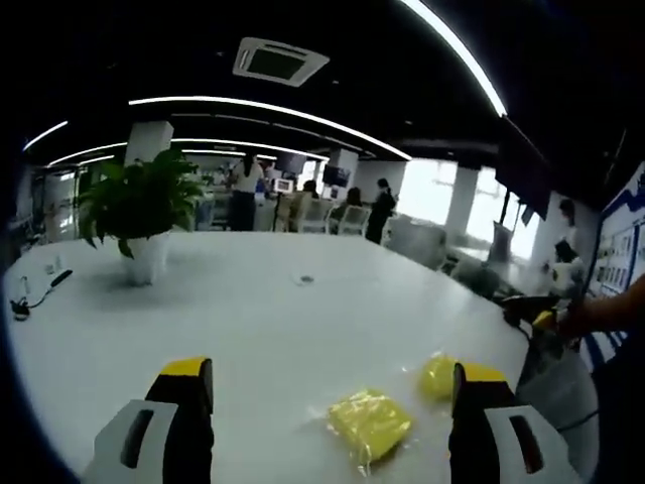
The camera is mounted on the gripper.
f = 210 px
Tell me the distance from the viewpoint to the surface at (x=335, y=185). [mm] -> About 3774 mm.
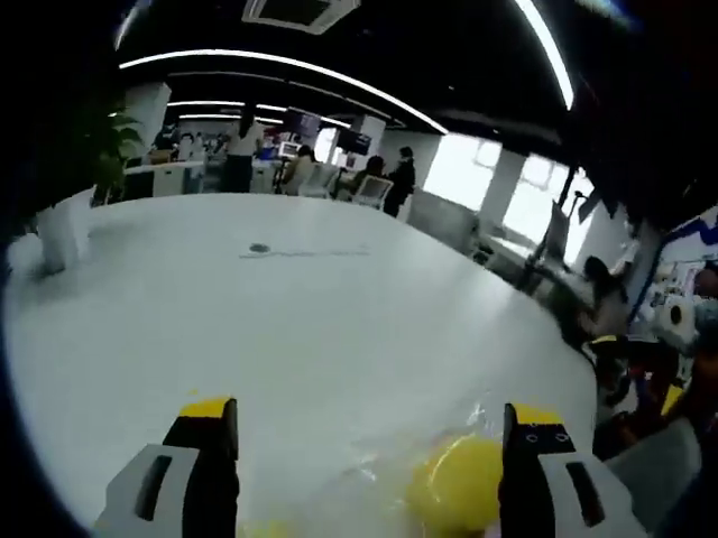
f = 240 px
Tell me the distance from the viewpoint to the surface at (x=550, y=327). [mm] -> About 476 mm.
